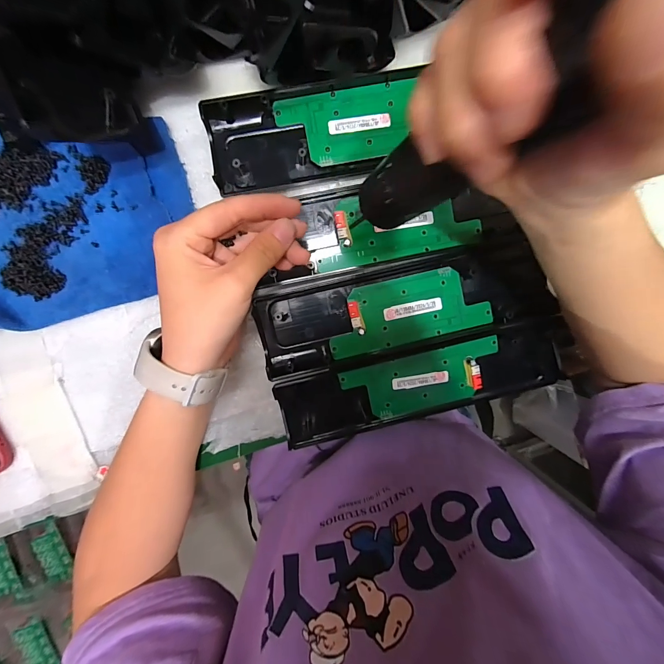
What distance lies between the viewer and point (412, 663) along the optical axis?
0.175 meters

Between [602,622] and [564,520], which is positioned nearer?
[602,622]

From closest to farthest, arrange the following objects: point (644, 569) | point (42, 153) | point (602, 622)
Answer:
1. point (602, 622)
2. point (644, 569)
3. point (42, 153)

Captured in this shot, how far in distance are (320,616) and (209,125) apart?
1.128 feet

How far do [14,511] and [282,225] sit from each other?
1.110 ft

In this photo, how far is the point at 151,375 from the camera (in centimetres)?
20.8

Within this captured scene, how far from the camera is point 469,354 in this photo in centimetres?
28.8

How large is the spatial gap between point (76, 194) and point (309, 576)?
12.94 inches

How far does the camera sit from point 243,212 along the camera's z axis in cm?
20.2

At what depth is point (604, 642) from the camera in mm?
162

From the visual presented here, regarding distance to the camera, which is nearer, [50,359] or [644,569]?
[644,569]

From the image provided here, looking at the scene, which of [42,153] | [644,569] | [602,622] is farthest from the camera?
[42,153]

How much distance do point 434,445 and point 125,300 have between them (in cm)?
28.8

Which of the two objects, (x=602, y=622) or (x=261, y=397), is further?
(x=261, y=397)

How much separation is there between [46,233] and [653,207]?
20.36 inches

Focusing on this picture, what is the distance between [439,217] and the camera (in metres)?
0.271

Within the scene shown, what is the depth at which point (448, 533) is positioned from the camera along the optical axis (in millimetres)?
221

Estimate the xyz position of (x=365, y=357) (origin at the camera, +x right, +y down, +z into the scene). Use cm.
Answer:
(2.8, 2.1, 28.1)

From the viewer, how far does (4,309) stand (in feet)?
0.849

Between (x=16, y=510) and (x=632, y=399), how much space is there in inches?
19.79

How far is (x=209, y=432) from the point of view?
0.295 metres

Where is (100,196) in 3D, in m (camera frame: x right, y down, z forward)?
(-0.183, -0.108, 0.257)

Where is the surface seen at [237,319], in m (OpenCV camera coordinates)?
(-0.058, -0.008, 0.203)
